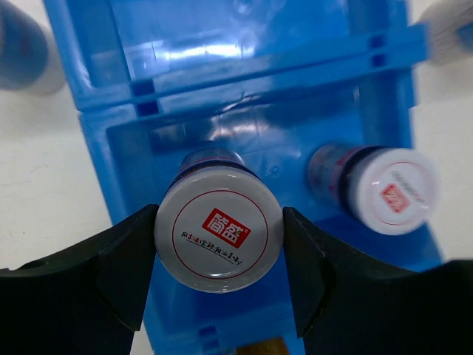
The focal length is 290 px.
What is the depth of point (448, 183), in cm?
31.2
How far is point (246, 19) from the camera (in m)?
0.26
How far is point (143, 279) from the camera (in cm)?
12.0
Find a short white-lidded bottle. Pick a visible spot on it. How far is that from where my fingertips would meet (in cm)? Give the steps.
Where the fingertips would meet: at (220, 213), depth ~ 14.9 cm
Short white-lidded bottle: at (219, 238), depth ~ 13.0 cm
Forward = object depth - fingertip depth = 13.0 - 14.9 = -1.9 cm
Right of the fingertips ~ 0.0 cm
Down from the fingertips ~ 0.9 cm
Distance = sqrt(forward**2 + right**2 + down**2) = sqrt((-1.9)**2 + 0.0**2 + 0.9**2) = 2.1 cm
